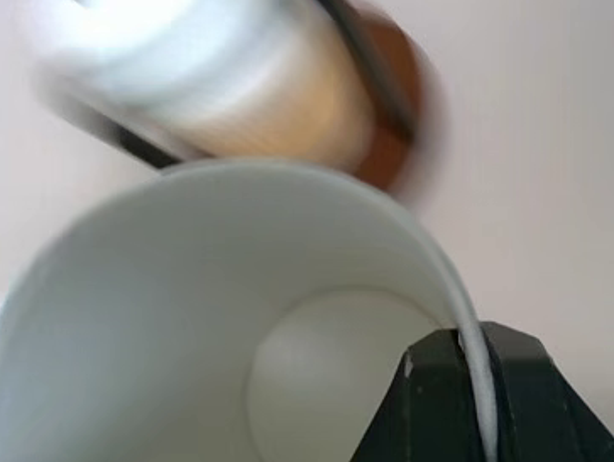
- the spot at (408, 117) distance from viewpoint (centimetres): 28.1
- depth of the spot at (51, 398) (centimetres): 10.3
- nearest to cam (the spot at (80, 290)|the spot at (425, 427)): spot at (425, 427)
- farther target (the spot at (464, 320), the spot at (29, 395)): spot at (29, 395)
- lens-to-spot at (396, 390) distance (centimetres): 7.2
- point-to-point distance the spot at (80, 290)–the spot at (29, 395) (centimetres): 1.7
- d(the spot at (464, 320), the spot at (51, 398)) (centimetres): 6.4
